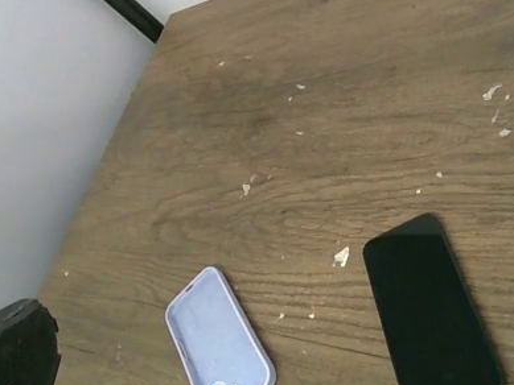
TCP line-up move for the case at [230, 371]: 0.057 m left, 0.310 m down.
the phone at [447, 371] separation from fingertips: 0.303 m.
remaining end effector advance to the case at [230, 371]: 0.263 m.
